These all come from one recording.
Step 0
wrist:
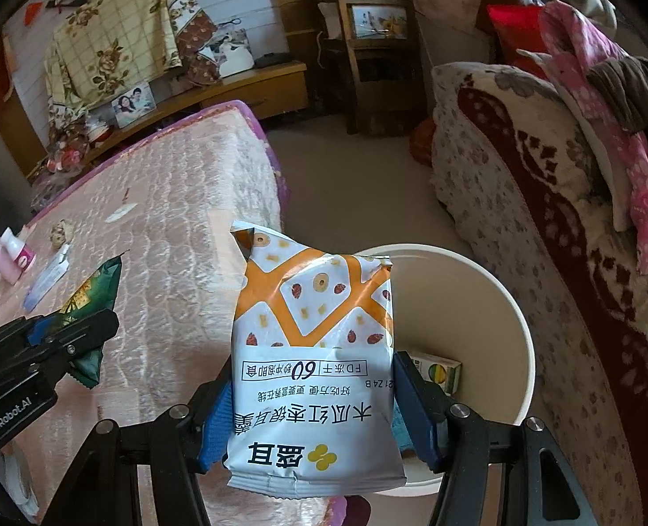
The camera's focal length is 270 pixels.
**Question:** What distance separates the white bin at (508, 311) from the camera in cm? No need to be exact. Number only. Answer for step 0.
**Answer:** 24

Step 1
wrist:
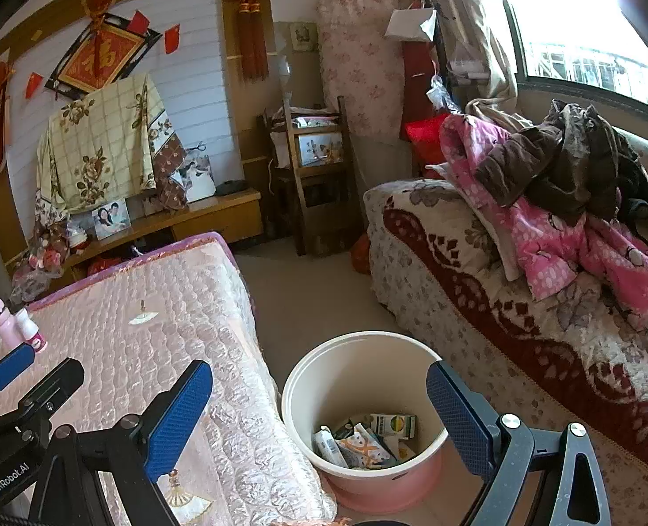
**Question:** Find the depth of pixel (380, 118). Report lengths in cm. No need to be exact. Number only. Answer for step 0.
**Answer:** 115

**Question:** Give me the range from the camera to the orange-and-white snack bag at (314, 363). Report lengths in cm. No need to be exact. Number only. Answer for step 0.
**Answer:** 10

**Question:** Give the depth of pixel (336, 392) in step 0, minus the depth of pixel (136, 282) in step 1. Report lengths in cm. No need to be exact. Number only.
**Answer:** -49

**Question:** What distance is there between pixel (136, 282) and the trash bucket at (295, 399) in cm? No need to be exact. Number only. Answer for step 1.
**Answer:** 50

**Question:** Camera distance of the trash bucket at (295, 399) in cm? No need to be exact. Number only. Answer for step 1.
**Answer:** 39

